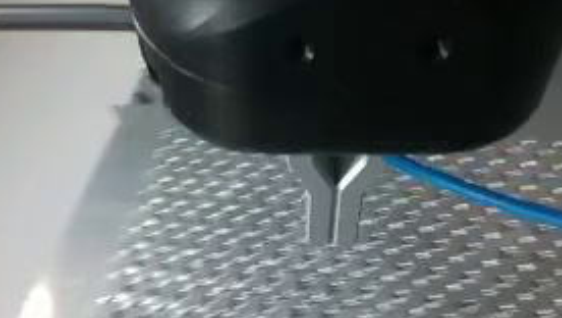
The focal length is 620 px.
Seen from the camera, which is farther off, the spot at 70,225 or the spot at 467,314? Answer: spot at 70,225
Guess how far the spot at 420,296 is from the lens. Answer in mm. Answer: 368
Is the spot at 157,145 farther from the camera than the spot at 552,149, or is it the other way around? Answer: spot at 157,145
So how far away from us is the spot at 463,251 in this picture (mm)? Answer: 382
